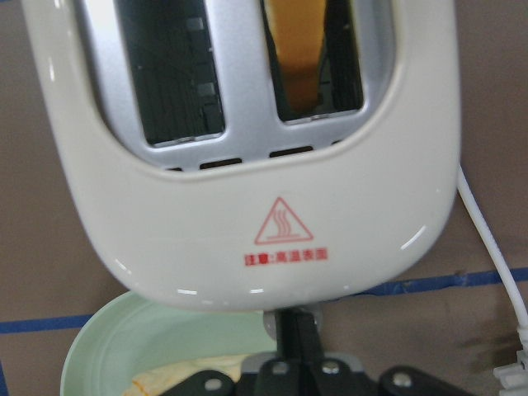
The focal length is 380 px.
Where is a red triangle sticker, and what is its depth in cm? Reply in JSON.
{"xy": [283, 227], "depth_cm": 11.6}
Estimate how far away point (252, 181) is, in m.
0.116
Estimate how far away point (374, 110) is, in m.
0.113
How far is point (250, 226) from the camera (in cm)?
11.7
